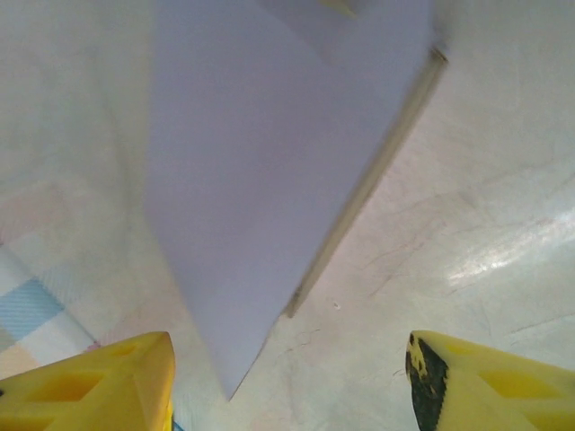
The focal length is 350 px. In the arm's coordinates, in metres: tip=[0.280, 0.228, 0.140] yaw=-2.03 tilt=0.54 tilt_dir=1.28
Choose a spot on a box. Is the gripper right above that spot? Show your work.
Box: pixel (269, 136)
Going straight down, the gripper lands at: (412, 172)
Gap right in the image ~ -0.089 m
Gap up in the image ~ 0.006 m
Image right, in the arm's axes = (cos(yaw), sin(yaw)) = (cos(-2.03), sin(-2.03)) = (-0.443, -0.896)
Image up, in the arm's axes = (-sin(yaw), cos(yaw)) = (0.896, -0.443)
Move = gap right * image right + gap up * image up = -0.089 * (-0.443, -0.896) + 0.006 * (0.896, -0.443) = (0.045, 0.077) m
New position = tip + move = (0.280, 0.228) + (0.045, 0.077) = (0.325, 0.305) m
Distance to move = sqrt(0.045**2 + 0.077**2) = 0.089 m
Lined up (within 0.02 m)? 0.089 >= 0.02, so no
